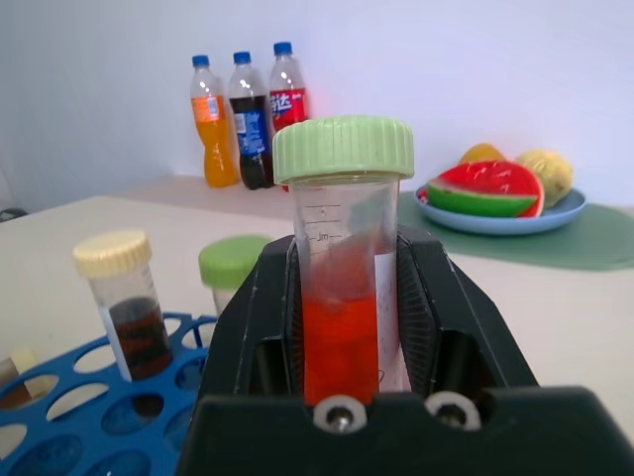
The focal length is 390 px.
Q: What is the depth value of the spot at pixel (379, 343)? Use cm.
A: 8.8cm.
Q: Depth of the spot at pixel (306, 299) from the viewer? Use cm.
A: 9.0cm.
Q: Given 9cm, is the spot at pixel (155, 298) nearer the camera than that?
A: No.
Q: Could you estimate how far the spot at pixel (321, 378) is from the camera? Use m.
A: 0.091m.
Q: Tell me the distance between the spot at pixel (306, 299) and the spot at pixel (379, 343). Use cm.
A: 1.9cm.
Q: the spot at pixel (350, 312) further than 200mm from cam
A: No.
